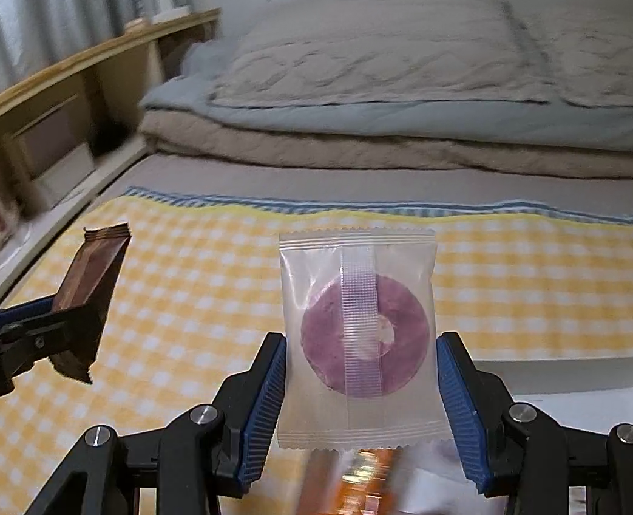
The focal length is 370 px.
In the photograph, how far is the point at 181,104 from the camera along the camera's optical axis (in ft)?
2.35

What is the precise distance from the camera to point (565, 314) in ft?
1.05

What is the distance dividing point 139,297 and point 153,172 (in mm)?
387

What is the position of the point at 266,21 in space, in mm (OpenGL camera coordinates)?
(-141, 583, -798)

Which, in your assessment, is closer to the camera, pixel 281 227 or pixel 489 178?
pixel 281 227

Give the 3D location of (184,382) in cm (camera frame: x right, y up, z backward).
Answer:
(-13.4, -12.4, -34.7)

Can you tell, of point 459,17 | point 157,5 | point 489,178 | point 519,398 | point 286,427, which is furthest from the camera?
point 157,5

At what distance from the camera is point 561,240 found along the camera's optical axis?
39.2cm

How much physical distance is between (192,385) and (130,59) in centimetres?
83.4

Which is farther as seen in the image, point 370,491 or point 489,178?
point 489,178

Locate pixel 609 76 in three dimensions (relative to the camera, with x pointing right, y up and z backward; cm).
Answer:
(54.5, 34.4, -48.5)

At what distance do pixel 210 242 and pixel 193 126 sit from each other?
0.34 metres

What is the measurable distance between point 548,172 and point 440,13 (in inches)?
16.93

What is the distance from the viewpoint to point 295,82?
685 millimetres

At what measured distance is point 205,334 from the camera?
0.40m

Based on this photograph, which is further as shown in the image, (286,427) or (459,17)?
(459,17)

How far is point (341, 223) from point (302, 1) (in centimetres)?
71.2

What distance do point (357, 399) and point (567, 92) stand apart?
70.0 cm

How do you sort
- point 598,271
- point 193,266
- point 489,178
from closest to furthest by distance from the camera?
point 598,271 < point 193,266 < point 489,178

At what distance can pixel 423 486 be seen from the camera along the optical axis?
0.24 meters

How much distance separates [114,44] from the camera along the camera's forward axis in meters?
0.64

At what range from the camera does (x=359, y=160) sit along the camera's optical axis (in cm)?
65.9

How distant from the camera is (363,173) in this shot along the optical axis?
651mm
